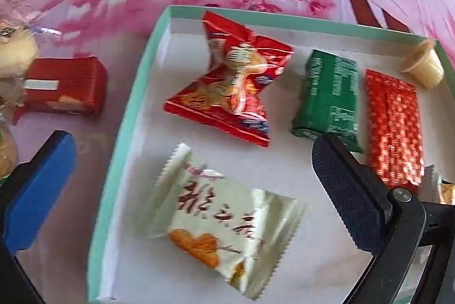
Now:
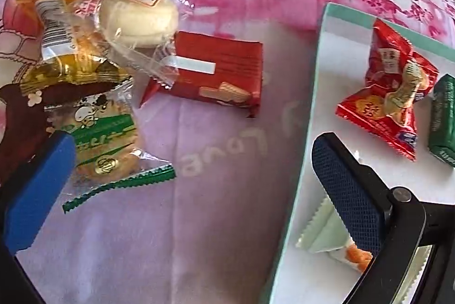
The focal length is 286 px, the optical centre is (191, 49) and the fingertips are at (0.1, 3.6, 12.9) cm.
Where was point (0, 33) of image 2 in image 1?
out of view
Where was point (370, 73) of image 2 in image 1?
[211, 65]
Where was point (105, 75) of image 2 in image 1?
out of view
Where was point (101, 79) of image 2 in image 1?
out of view
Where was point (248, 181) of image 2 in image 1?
[92, 177]
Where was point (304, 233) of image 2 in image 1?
[139, 220]
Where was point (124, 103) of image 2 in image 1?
out of view
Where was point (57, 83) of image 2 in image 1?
out of view
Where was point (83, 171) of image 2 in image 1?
out of view
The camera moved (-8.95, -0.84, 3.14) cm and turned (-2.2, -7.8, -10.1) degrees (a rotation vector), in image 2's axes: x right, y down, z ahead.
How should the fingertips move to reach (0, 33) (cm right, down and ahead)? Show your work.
Match in image 1: out of view, so can't triangulate
Estimated depth ≈ 21.7 cm
Right of the camera ≈ -17.4 cm
Down from the camera ≈ -1.5 cm
From the fingertips = (right, down, depth) − fingertips = (-17.4, -1.5, 21.7) − (0.1, 3.6, 12.9) = (-17.5, -5.1, 8.8) cm
Between the fingers? no
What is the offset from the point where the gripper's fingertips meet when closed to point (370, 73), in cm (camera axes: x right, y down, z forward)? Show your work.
Match in image 1: (211, 65)
Lens distortion: too large to triangulate
Estimated depth ≈ 18.1 cm
Right of the camera ≈ 13.2 cm
Down from the camera ≈ 1.7 cm
From the fingertips = (right, down, depth) − fingertips = (13.2, 1.7, 18.1) − (0.1, 3.6, 12.9) = (13.1, -1.9, 5.2) cm
Between the fingers? no
